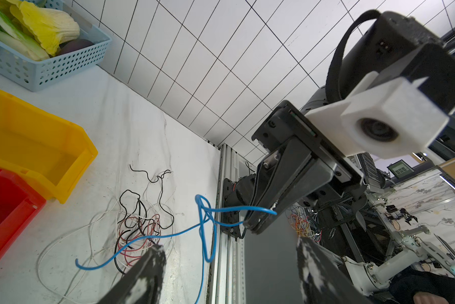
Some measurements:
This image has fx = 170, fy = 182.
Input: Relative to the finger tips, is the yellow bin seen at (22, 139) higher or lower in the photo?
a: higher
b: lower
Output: a: higher
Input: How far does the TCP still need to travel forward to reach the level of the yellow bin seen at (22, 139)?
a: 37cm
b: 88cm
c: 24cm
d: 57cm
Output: c: 24cm
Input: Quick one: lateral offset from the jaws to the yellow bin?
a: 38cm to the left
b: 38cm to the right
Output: a: 38cm to the left
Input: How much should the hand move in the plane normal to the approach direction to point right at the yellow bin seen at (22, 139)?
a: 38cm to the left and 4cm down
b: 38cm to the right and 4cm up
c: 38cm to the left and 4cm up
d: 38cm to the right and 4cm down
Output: a: 38cm to the left and 4cm down
